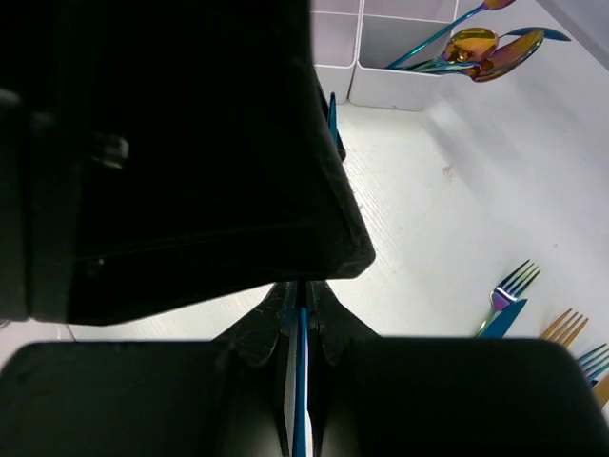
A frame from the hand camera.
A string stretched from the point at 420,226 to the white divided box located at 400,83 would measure 15.5 centimetres.
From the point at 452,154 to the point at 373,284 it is 18.0 centimetres.
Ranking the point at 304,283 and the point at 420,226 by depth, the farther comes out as the point at 420,226.
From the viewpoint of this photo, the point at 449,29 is 37.2 centimetres away.
